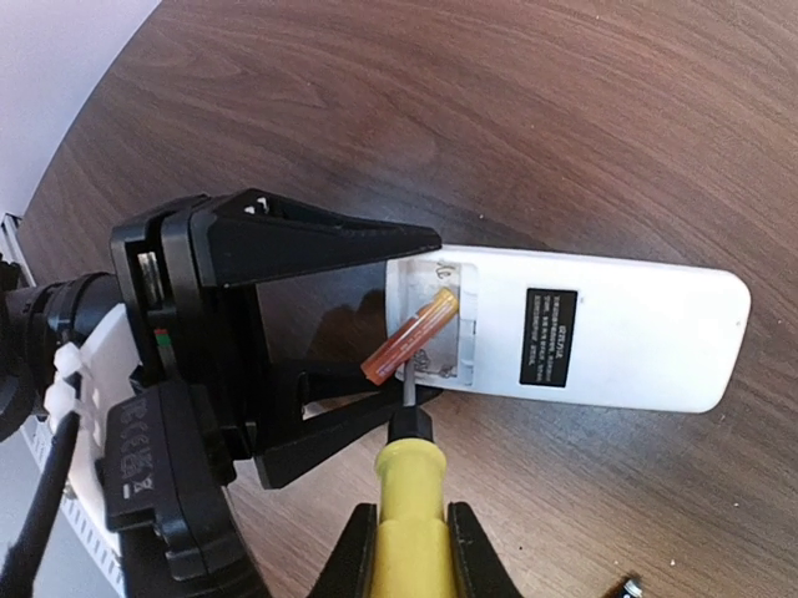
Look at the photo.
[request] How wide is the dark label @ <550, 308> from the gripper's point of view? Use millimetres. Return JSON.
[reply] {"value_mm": 16}
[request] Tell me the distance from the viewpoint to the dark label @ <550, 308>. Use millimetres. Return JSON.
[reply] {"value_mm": 133}
